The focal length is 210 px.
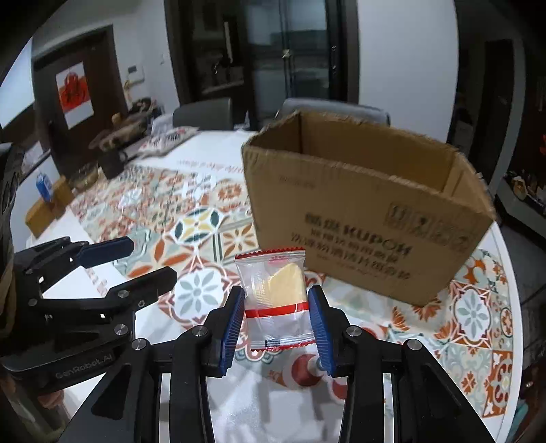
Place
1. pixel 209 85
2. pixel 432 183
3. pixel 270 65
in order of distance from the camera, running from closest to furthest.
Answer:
pixel 432 183 → pixel 270 65 → pixel 209 85

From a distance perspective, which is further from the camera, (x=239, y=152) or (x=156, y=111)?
(x=156, y=111)

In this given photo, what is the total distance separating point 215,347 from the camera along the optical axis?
0.231ft

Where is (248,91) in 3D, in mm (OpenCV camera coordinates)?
(-215, -1126, 1358)

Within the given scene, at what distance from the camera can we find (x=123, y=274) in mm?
275

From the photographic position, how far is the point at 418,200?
0.409 feet

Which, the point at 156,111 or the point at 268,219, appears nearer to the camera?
the point at 268,219

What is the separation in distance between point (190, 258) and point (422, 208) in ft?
0.948

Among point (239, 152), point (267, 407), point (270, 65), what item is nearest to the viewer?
point (267, 407)

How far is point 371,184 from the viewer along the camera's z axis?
0.138 meters

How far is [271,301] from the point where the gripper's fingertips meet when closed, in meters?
0.020

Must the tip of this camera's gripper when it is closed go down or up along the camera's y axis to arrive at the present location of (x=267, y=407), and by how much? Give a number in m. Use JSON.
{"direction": "down", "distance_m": 0.128}

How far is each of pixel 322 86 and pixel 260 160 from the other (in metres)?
1.365

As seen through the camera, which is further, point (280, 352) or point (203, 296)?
point (203, 296)

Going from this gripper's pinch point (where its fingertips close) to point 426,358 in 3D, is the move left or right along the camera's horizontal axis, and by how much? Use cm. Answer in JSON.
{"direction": "right", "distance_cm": 5.5}

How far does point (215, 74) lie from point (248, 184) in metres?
3.119

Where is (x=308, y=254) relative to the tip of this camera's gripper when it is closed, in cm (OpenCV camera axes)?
(3.6, -1.4, 10.8)

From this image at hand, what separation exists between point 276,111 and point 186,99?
2.995ft

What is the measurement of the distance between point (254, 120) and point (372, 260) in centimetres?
166.8

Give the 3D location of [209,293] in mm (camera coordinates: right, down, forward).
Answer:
(-83, 74, 247)

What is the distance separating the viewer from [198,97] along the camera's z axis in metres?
1.648

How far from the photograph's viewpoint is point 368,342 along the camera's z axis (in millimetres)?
66

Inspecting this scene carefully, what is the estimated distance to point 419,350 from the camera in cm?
5.8

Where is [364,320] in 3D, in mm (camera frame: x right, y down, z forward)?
(99, 95, 206)

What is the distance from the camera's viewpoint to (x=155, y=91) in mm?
1521

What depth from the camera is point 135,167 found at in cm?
59.6

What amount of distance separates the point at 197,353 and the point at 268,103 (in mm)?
1694
